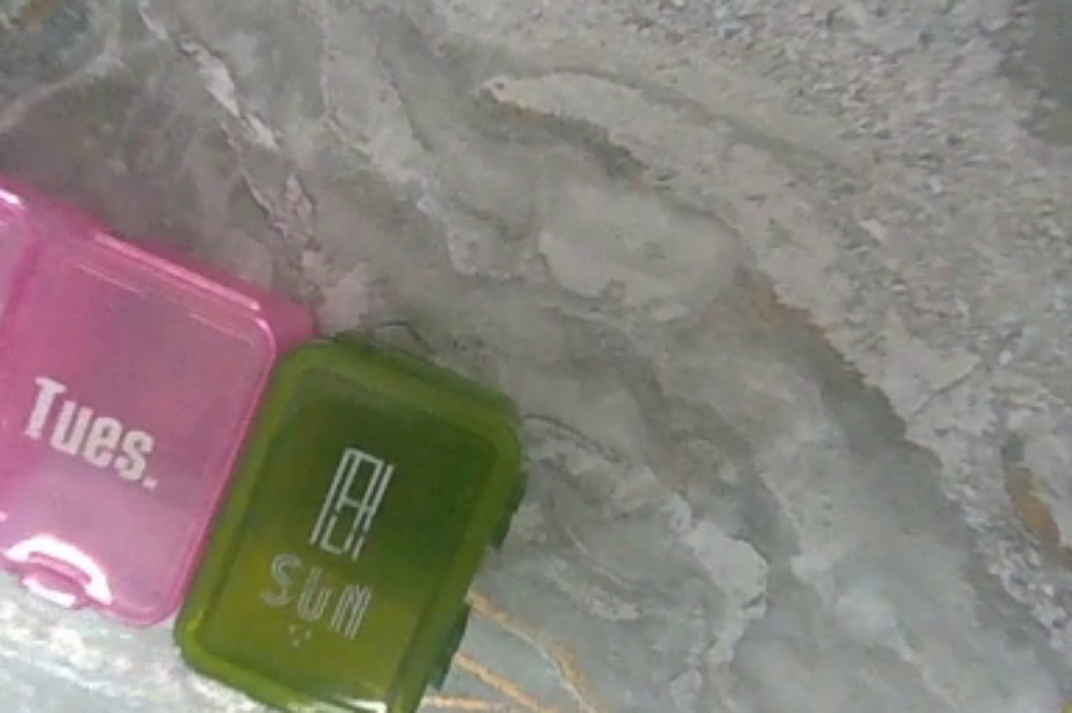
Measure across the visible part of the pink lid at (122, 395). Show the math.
Physical size ≈ 4.1 cm
Edges: (29, 584), (186, 267)
Apparent size = √((186 - 29)² + (584 - 267)²) = 354 px
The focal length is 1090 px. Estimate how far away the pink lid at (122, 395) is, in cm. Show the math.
Distance = focal length · physical size / apparent size = 1090 · 4.1 / 354 = 12.6 cm
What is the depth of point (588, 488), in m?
0.14
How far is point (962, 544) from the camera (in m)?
0.14
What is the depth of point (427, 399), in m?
0.12
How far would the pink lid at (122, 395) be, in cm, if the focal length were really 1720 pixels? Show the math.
Distance = focal length · physical size / apparent size = 1720 · 4.1 / 354 = 19.9 cm
